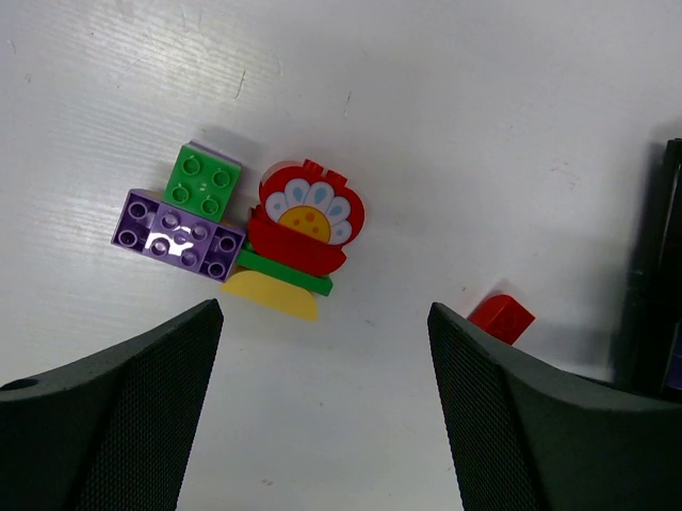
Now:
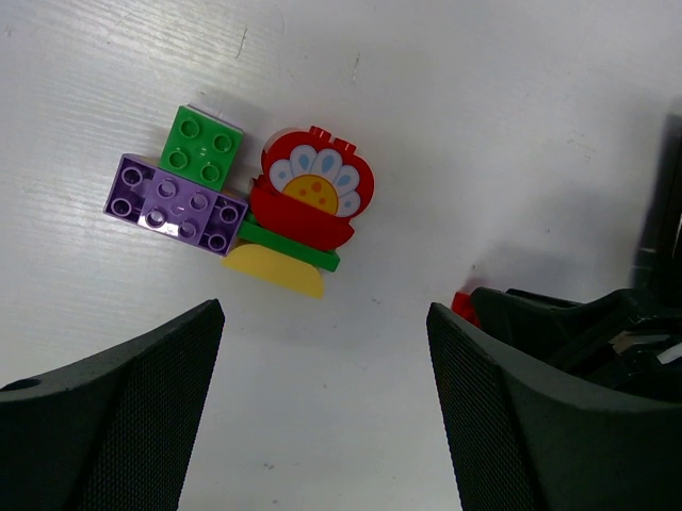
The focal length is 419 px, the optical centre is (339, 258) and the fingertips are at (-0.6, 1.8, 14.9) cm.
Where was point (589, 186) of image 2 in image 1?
[574, 213]
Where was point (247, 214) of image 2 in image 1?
[245, 243]
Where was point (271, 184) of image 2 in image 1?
[267, 215]
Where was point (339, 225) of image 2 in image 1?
[332, 252]
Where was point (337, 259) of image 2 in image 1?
[330, 283]
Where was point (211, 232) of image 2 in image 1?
[211, 260]
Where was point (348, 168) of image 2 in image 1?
[340, 199]
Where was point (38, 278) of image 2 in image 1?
[49, 302]
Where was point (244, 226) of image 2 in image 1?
[242, 254]
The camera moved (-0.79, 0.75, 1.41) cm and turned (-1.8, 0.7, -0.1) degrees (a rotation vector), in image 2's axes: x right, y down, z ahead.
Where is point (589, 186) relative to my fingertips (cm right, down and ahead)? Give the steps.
Same point in image 1: (574, 213)
Lens distortion: small
Without the rotation = (574, 213) rotated by (1.8, -0.7, 0.1) degrees = (568, 200)
Parallax in x = 568 - 589 = -21 px
Pixels from centre = 568 - 339 = 229 px
Depth = (focal length * move right - pixels from centre * move ahead) / parallax = (419 * (-0.79) - 229 * 1.41) / (-21) = (-331.01 - 322.89) / (-21) = -653.9 / (-21) = 31.1 cm
Right of the camera: about 18.8 cm
Down from the camera: about -5.4 cm
Offset = (right, down, depth) - fingertips = (18.8, -5.4, 31.1) - (-0.6, 1.8, 14.9) = (19.4, -7.2, 16.2) cm
If I closed now, would that point be between the fingertips? no
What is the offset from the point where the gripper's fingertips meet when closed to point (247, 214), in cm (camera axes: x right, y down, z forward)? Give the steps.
Same point in image 1: (245, 243)
Lens distortion: small
Without the rotation = (245, 243) rotated by (1.8, -0.7, 0.1) degrees = (239, 230)
Parallax in y = 230 - 214 = 16 px
Pixels from centre = 230 - 258 = -28 px
Depth = (focal length * move down - pixels from centre * move ahead) / parallax = (419 * 0.75 - (-28) * 1.41) / 16 = (314.25 - (-39.48)) / 16 = 353.73 / 16 = 22.1 cm
Right of the camera = (x - centre x) * depth / focal length = (247 - 339) * 22.1 / 419 = -4.9 cm
Down from the camera = (y - centre y) * depth / focal length = (214 - 258) * 22.1 / 419 = -2.3 cm
Offset = (right, down, depth) - fingertips = (-4.9, -2.3, 22.1) - (-0.6, 1.8, 14.9) = (-4.3, -4.1, 7.2) cm
If I closed now, would that point be between the fingertips? no
